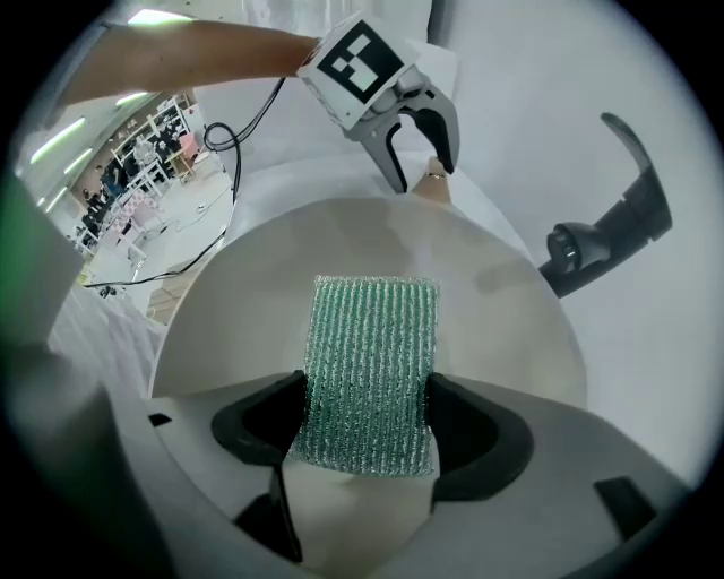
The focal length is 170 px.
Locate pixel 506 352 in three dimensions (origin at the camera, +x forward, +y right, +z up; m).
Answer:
(0.130, 0.135, -0.058)

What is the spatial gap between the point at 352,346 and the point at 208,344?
138 millimetres

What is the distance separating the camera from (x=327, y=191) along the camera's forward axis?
0.738ft

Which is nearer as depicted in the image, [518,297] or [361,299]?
[361,299]

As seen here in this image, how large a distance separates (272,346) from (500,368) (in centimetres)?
21.3

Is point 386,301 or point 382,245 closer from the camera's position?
point 386,301

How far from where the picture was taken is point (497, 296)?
15.4cm

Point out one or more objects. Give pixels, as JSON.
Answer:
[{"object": "green mesh scrubber", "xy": [373, 352]}]

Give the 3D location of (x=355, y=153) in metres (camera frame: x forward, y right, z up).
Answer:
(0.272, -0.017, 0.263)

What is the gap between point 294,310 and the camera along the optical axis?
0.518ft

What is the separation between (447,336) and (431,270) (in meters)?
0.071

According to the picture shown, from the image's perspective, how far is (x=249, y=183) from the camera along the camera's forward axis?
0.232 meters

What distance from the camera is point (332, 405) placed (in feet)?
0.255

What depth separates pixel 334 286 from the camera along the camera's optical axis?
0.337 ft

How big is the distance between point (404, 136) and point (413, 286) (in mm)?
335

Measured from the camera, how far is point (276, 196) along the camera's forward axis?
0.720ft

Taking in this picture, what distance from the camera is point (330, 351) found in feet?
0.300

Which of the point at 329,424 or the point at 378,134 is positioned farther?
the point at 378,134
